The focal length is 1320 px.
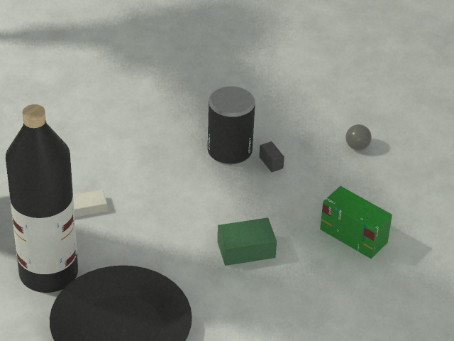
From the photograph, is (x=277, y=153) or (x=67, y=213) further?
(x=277, y=153)

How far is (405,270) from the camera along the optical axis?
198.3 centimetres

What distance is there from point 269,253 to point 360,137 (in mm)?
288

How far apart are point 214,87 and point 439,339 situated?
2.110 feet

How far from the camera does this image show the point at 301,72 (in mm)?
2324

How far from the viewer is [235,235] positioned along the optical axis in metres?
1.974

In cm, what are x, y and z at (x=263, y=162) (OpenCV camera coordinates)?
(6.0, -1.3, 214.7)

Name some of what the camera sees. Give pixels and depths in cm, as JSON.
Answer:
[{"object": "block", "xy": [89, 203], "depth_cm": 204.2}]

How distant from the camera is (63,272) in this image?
1914mm

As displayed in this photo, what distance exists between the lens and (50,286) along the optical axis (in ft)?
6.304

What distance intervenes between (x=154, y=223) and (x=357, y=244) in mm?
315

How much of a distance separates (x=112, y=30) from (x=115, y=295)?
64.5 cm

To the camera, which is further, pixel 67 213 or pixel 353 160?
pixel 353 160

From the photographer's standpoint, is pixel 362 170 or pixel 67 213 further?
pixel 362 170

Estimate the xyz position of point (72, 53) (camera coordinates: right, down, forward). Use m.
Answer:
(-0.276, -0.208, 2.343)

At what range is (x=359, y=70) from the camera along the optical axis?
233.2 centimetres

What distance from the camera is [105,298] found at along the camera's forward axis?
1920 mm

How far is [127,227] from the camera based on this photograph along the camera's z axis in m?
2.032
